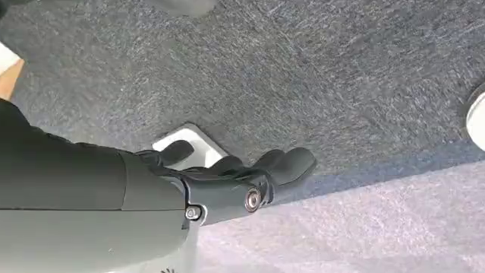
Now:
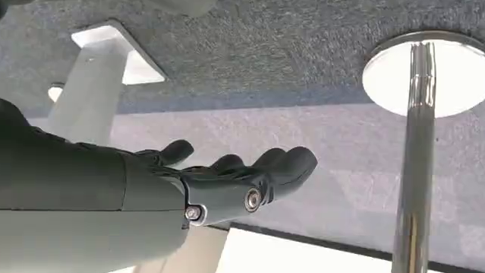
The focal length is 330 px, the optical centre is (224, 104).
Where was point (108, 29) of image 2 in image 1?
[185, 132]
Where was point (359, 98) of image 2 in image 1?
[471, 156]
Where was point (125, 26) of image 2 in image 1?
[200, 127]
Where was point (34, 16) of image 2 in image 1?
[120, 134]
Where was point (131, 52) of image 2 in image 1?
[209, 151]
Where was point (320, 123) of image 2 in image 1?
[430, 195]
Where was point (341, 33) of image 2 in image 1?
[426, 85]
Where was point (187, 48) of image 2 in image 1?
[263, 136]
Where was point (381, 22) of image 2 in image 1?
[470, 63]
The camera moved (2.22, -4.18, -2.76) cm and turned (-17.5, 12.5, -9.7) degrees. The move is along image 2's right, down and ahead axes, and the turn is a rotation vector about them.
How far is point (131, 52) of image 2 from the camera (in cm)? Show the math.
In image 1: (209, 151)
Lens distortion: small
With the camera's turn undone = (209, 151) rotated by (17.5, -12.5, 9.7) degrees = (135, 40)
Disparity in y = 40 - 52 = -12 px
Pixels from centre = 40 - 104 = -64 px
Depth = (focal length × move down - pixels from centre × move ahead) / disparity = (330 × (-4.18) - (-64) × (-2.76)) / (-12) = (-1379.4 - 176.64) / (-12) = -1556.04 / (-12) = 129.7 cm
